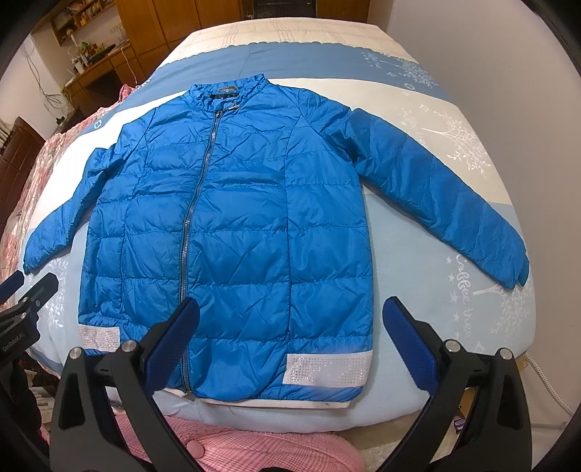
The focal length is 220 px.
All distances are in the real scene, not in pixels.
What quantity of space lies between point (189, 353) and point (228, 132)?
0.350 metres

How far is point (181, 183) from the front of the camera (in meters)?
0.305

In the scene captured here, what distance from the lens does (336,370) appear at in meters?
0.216

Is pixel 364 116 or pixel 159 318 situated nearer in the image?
pixel 159 318

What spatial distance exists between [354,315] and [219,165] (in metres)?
0.285

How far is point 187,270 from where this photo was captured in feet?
0.829

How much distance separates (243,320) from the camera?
0.243 m

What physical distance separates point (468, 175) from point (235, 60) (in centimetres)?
66.3

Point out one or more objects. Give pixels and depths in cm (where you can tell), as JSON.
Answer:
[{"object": "blue quilted jacket", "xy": [232, 225], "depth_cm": 26.9}, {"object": "white wall", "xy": [508, 73]}]

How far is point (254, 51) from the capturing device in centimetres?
50.2

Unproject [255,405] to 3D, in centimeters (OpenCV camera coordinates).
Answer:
(-3.9, 19.2, 21.1)

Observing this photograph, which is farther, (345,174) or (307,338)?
(345,174)

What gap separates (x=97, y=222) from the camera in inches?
11.24

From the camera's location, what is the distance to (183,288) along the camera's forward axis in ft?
0.810

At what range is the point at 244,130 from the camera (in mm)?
351

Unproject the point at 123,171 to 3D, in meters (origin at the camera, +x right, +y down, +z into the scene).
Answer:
(-0.317, -0.135, 0.329)

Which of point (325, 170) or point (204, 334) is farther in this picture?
point (325, 170)

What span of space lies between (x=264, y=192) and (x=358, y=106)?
29.0 centimetres
